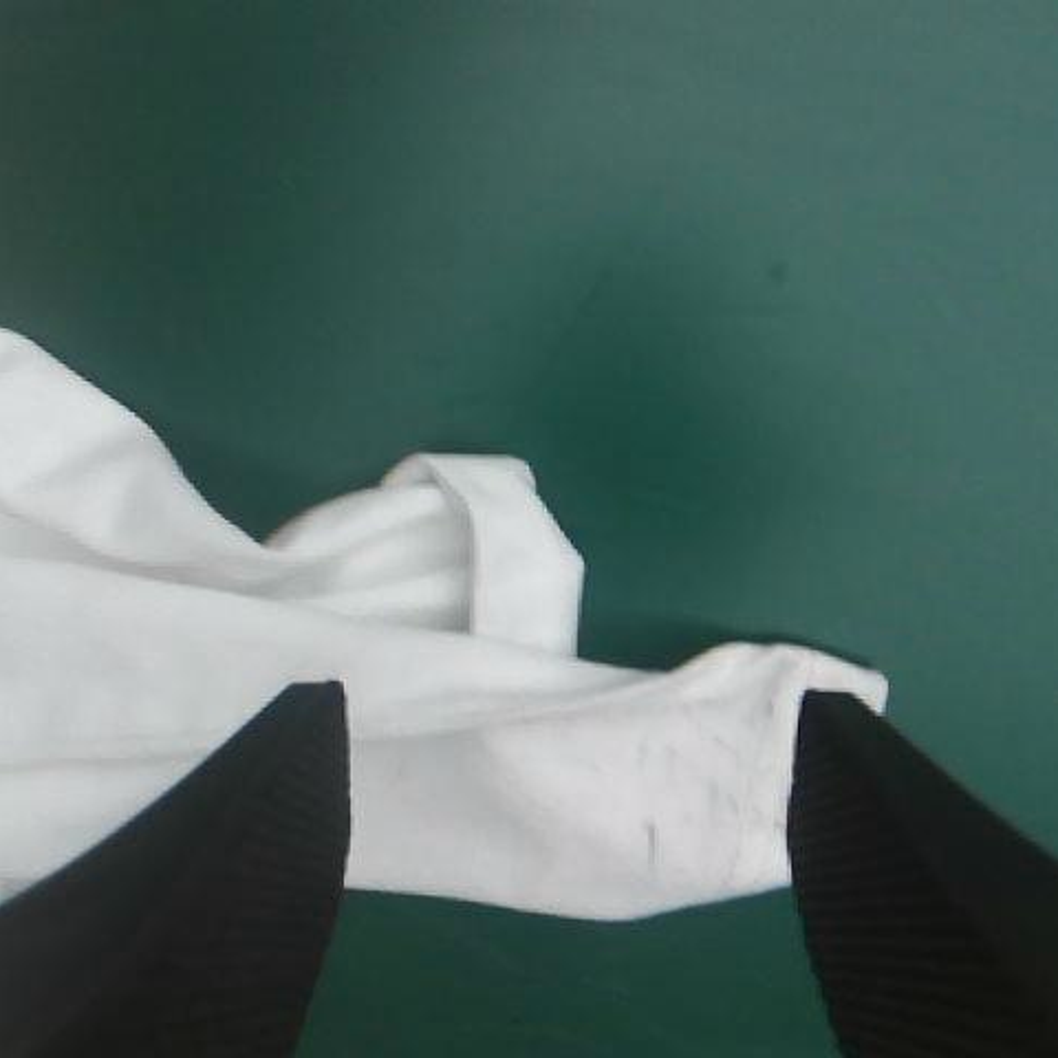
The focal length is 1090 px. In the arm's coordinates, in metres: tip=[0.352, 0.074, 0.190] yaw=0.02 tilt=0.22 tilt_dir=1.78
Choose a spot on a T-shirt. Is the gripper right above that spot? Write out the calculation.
T-shirt: pixel (78, 598)
Going straight down, the gripper lands at: (584, 563)
Error right in the picture: about -0.107 m
Error up in the picture: about -0.012 m
Picture right, in the arm's axes = (cos(yaw), sin(yaw)) = (cos(0.02), sin(0.02)) = (1.000, 0.020)
Picture up, in the arm's axes = (-sin(yaw), cos(yaw)) = (-0.020, 1.000)
Move = error right * picture right + error up * picture up = -0.107 * (1.000, 0.020) + (-0.012) * (-0.020, 1.000) = (-0.107, -0.014) m
New position = tip + move = (0.352, 0.074) + (-0.107, -0.014) = (0.245, 0.060) m
Distance to move = sqrt((-0.107)^2 + (-0.014)^2) = 0.108 m
Lined up (within 0.02 m)? 0.108 >= 0.02, so no
